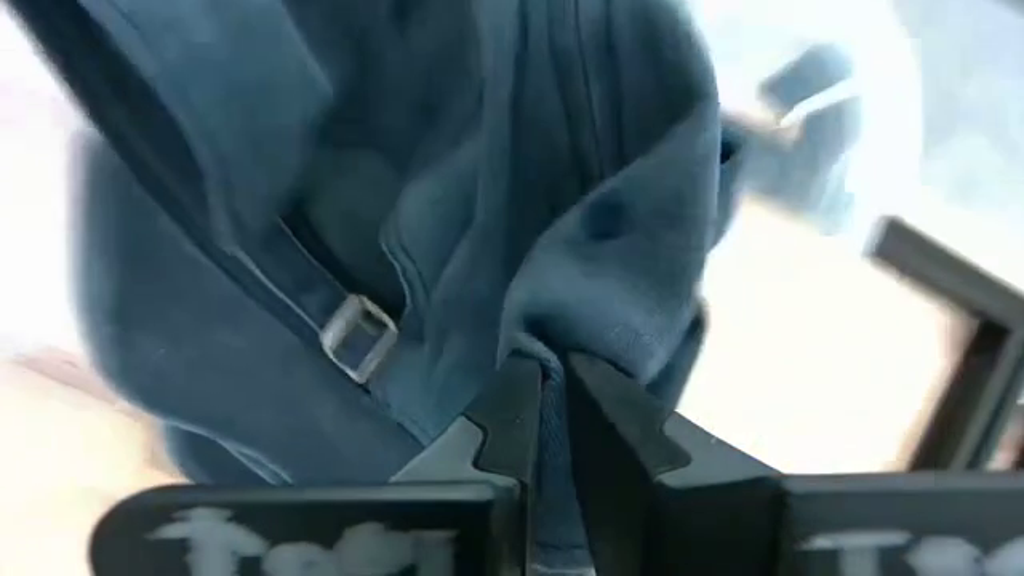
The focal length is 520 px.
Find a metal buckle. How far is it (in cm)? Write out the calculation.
Location: (360, 335)
Edge pixels: (337, 366), (378, 308)
Apparent size = sqrt((378 - 337)^2 + (366 - 308)^2) = 71 px
Actual size: about 2.5 cm
Distance = focal length * actual size / apparent size = 520 * 2.5 / 71 = 18.3 cm
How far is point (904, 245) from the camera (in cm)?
26.5
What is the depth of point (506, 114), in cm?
14.0
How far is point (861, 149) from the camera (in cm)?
26.1
